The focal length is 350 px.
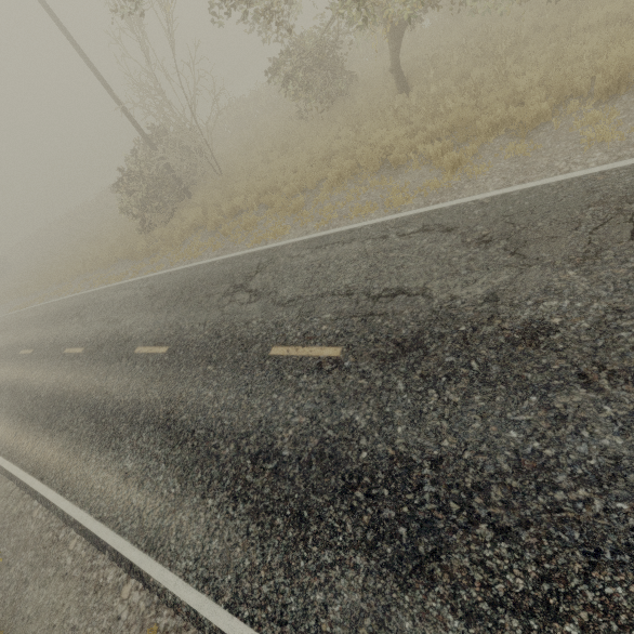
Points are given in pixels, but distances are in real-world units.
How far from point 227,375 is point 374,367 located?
301cm

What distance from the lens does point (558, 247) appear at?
4.89 m

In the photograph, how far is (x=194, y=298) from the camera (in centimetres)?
967

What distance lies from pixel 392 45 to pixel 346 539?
1333 centimetres

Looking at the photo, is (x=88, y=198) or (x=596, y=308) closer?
(x=596, y=308)

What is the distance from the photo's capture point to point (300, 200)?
414 inches

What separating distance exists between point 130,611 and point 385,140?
36.2 ft

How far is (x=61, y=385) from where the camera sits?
10.2m

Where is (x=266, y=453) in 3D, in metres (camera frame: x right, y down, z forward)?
(-0.74, 1.99, 4.97)

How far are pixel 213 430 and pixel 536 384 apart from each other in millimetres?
4743

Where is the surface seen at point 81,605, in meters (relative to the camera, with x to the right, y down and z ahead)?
(-3.60, 4.40, 5.10)

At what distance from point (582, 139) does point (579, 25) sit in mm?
4966

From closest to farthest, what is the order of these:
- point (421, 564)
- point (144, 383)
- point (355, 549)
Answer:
point (421, 564), point (355, 549), point (144, 383)

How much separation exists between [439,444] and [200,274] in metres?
8.87

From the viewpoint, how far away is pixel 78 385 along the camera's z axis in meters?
9.63

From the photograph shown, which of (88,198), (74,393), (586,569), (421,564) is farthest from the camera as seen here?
(88,198)

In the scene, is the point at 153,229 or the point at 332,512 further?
the point at 153,229

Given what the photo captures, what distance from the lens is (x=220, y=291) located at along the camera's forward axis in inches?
360

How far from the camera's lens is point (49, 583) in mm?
5693

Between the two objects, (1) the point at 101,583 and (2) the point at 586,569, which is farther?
(1) the point at 101,583
